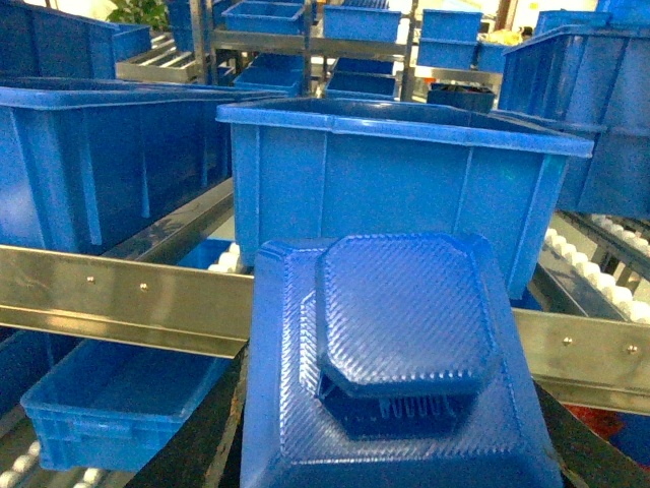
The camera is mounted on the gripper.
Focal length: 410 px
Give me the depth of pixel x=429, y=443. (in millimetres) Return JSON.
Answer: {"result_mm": 60}
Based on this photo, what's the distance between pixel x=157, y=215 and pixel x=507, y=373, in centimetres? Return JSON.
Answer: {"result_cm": 55.6}
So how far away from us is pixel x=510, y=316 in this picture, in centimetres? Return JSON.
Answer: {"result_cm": 6.7}
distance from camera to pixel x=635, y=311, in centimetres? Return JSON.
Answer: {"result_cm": 45.4}
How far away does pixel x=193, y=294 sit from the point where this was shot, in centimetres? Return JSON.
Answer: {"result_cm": 40.4}
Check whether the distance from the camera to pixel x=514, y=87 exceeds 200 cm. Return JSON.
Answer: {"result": false}
